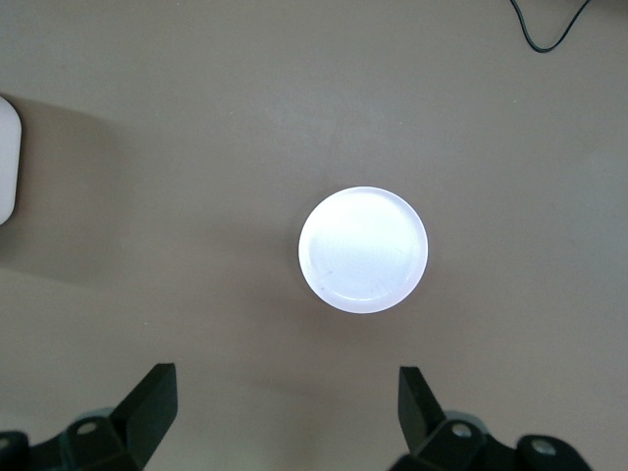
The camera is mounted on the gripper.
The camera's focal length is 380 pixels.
[INFO] the point at x=292, y=267 depth from viewpoint: 0.572 m
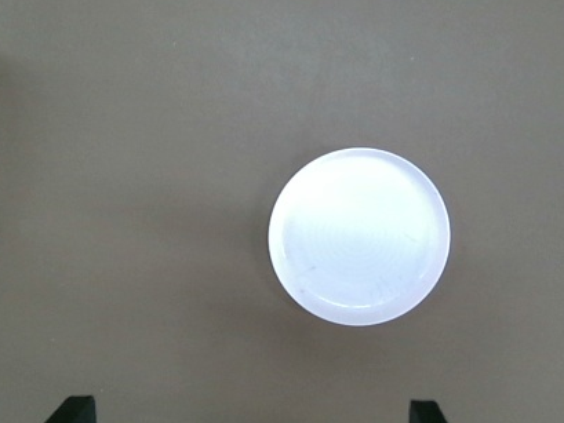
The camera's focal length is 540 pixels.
[INFO] the point at x=88, y=126 depth from viewpoint: 0.562 m
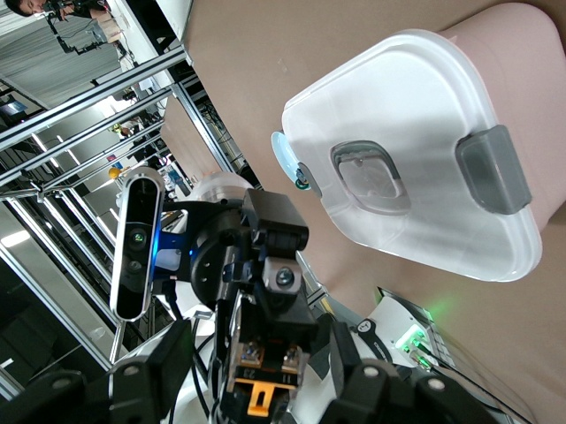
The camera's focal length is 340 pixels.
[INFO] the point at x=270, y=89 depth from viewpoint: 0.845 m
